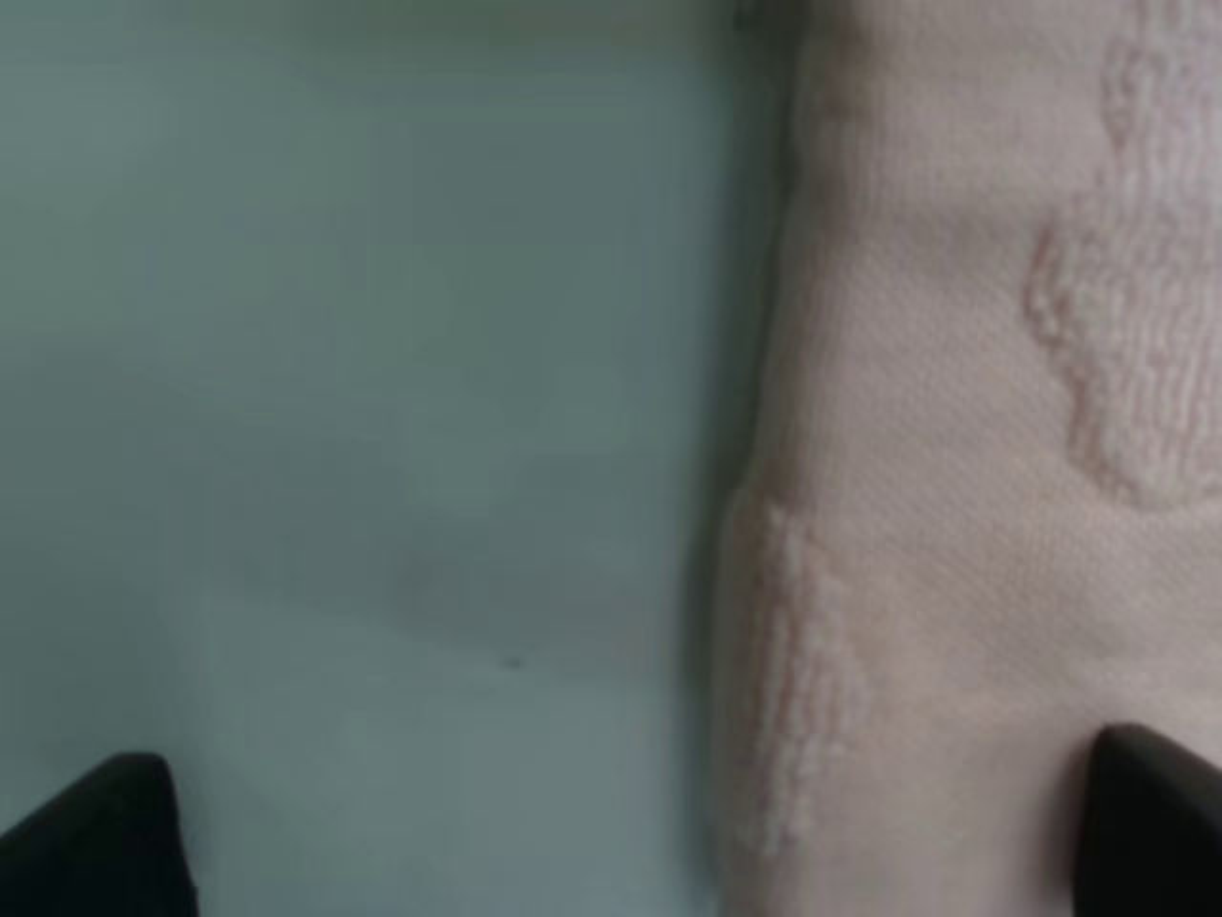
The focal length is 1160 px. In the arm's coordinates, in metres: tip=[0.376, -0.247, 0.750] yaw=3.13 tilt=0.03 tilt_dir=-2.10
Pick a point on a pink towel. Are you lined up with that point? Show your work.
Pink towel: at (974, 480)
Going straight down, the gripper lands at: (633, 701)
Gap right in the picture ≈ 0.033 m
Gap up in the picture ≈ 0.028 m
Picture right, in the arm's axes = (cos(yaw), sin(yaw)) = (cos(3.13), sin(3.13)) = (-1.000, 0.012)
Picture up, in the arm's axes = (-sin(yaw), cos(yaw)) = (-0.012, -1.000)
Move = gap right × picture right + gap up × picture up = 0.033 × (-1.000, 0.012) + 0.028 × (-0.012, -1.000) = (-0.033, -0.028) m
Target = tip + move = (0.376, -0.247) + (-0.033, -0.028) = (0.343, -0.275) m
Length of the move = √((-0.033)² + (-0.028)²) = 0.043 m
Lined up (within 0.02 m)? 0.043 ≥ 0.02, so no
